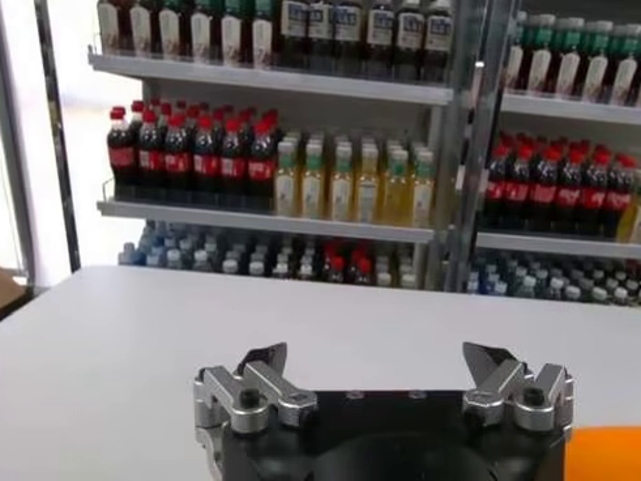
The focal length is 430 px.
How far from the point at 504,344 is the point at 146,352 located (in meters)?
0.412

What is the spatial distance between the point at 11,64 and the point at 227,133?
1176 mm

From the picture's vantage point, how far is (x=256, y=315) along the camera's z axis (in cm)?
54.1

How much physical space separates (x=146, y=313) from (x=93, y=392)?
14.1 cm

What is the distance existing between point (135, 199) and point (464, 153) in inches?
33.54

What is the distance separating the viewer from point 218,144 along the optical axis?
112.8 cm

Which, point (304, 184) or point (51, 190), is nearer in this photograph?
point (304, 184)

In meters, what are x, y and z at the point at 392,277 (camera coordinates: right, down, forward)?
(0.216, 0.111, 1.271)

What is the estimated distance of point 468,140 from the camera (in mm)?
976

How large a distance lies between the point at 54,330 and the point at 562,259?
1.425 m

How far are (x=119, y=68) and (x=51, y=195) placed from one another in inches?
41.03

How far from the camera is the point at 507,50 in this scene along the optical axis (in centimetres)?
91.6

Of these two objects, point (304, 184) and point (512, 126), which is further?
point (512, 126)

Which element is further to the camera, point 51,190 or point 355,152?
point 51,190

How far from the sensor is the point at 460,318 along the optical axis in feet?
1.843

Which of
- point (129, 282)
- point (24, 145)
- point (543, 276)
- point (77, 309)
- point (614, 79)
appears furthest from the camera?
point (24, 145)

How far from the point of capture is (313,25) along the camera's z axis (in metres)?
1.051

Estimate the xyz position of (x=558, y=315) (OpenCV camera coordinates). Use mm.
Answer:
(338, 106, 584)

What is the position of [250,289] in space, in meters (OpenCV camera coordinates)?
(-0.096, 0.068, 0.606)

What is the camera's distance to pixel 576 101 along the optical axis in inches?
40.75

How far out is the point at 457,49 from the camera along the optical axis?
103.9 centimetres

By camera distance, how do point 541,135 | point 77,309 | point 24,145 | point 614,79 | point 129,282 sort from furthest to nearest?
point 24,145
point 541,135
point 614,79
point 129,282
point 77,309

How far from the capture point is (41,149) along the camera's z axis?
5.973ft
